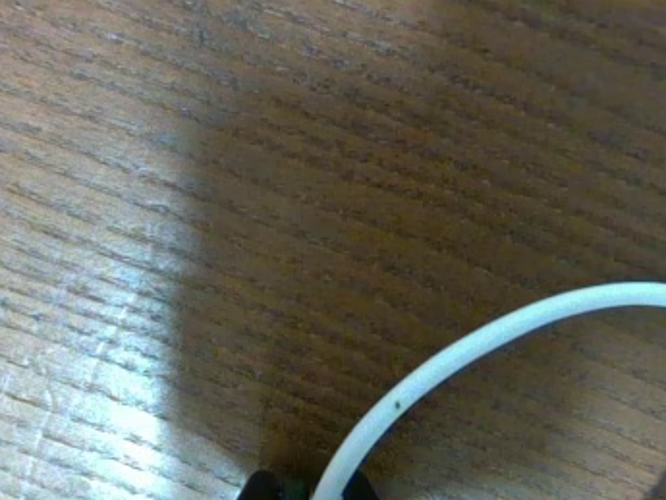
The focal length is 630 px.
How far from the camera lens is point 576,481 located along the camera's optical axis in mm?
92

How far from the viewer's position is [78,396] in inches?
3.67

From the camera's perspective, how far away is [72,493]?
0.318 ft

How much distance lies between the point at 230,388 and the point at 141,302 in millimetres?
18

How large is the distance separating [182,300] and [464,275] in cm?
4.0

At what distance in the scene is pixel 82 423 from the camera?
9.4 centimetres

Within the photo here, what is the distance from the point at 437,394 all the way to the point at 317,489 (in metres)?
0.022

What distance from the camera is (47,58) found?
8.3 centimetres

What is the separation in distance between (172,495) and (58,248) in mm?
42

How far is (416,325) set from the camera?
0.088m

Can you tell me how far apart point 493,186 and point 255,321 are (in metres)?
0.037

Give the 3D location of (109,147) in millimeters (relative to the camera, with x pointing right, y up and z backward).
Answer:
(-31, 14, -85)

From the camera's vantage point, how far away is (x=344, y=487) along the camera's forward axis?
84mm

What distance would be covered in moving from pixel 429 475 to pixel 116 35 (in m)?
0.076

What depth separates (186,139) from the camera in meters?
0.084

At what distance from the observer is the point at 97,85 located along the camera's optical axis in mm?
83

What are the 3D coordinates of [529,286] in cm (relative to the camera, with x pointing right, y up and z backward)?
(2.7, -0.5, -8.6)

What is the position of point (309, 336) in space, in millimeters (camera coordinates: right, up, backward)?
(-3, -12, -89)
